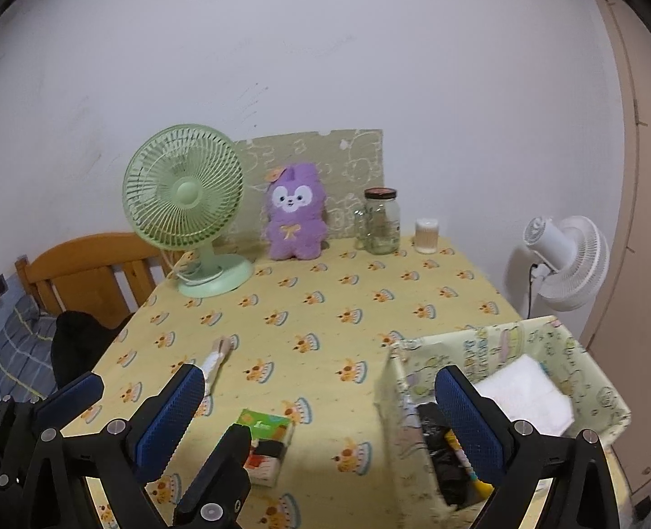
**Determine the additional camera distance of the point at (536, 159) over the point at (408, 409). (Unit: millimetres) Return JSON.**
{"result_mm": 465}

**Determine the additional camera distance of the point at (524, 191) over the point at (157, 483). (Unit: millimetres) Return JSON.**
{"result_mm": 495}

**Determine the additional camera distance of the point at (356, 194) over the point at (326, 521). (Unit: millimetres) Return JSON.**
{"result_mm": 527}

